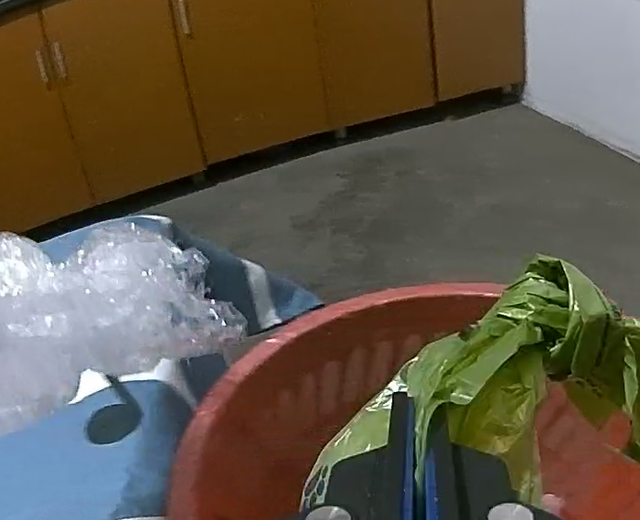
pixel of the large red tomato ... No large red tomato visible.
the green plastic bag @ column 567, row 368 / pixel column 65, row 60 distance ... 1.66 m.
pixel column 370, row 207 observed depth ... 1.51 m.
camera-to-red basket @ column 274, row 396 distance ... 0.34 m.
